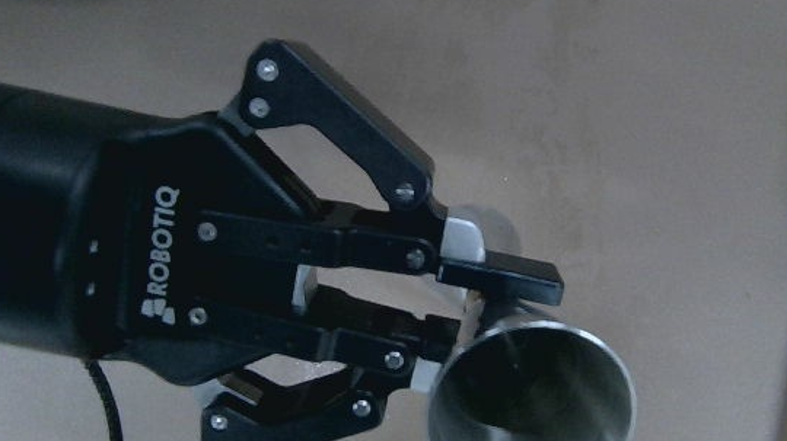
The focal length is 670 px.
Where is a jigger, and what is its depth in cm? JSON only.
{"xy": [532, 398], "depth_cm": 18.0}
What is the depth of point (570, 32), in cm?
37.4
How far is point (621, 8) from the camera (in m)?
0.369
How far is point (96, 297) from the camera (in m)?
0.182
